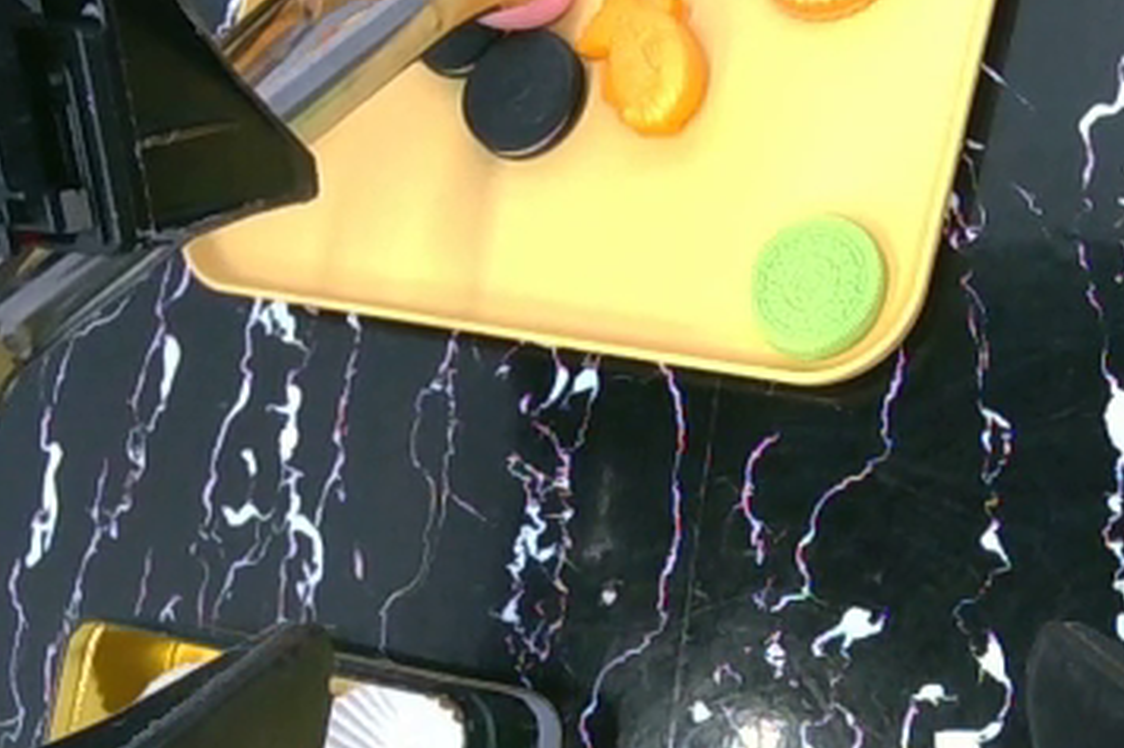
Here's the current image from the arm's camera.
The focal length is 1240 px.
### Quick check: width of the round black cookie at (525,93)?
4.5 centimeters or so.

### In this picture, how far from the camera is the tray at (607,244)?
Looks like 42.2 centimeters.

